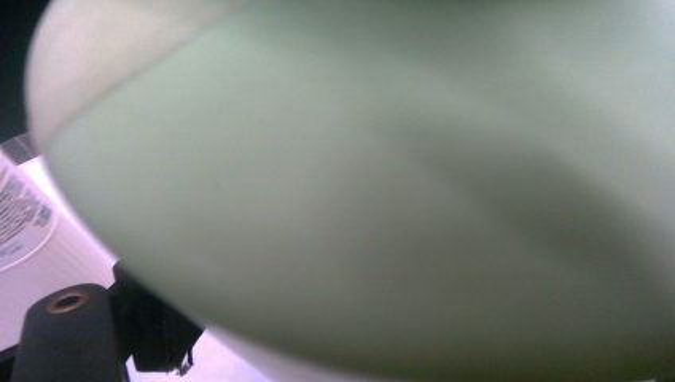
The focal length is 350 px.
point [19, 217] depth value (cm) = 18.0
